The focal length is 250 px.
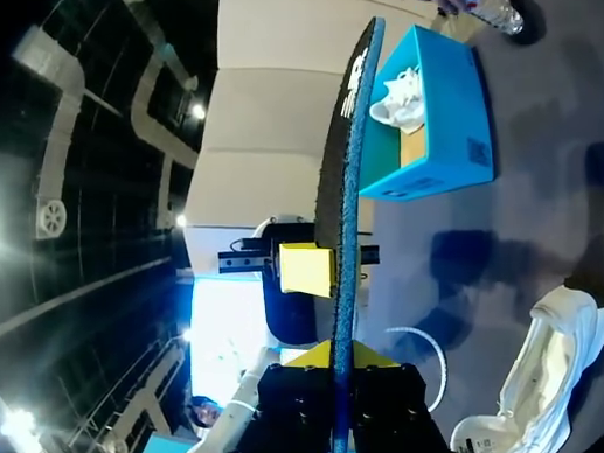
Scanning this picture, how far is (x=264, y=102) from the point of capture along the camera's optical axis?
193.3 centimetres

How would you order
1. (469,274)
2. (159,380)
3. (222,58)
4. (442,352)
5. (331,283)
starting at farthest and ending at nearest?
(159,380) > (222,58) > (442,352) > (469,274) > (331,283)

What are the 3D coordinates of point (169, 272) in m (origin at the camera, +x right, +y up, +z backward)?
(-3.087, -0.963, -5.032)

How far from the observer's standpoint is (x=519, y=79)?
0.724 ft

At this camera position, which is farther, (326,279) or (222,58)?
(222,58)

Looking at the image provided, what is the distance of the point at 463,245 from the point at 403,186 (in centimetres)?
17.1

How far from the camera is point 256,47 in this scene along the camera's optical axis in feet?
5.552

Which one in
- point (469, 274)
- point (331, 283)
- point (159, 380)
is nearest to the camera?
point (331, 283)

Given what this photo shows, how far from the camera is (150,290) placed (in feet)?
14.478

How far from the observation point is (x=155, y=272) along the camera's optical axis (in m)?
4.619

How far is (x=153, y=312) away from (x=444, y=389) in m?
5.634

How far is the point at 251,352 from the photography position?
1.660 metres

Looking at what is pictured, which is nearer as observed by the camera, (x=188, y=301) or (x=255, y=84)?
(x=255, y=84)

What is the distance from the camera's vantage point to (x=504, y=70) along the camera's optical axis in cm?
24.9

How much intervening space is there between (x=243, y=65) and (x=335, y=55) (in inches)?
32.47

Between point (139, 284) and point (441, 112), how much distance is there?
537.0 cm

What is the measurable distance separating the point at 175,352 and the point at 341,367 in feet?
20.734

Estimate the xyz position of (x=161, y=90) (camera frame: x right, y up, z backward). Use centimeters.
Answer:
(-281.8, 265.9, -367.4)

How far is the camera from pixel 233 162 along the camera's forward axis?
1920mm

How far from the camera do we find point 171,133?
4.392m

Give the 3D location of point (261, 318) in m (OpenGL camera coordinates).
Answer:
(-0.330, -0.690, -1.778)

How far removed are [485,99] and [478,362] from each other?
47.5 centimetres

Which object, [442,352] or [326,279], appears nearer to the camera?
[326,279]
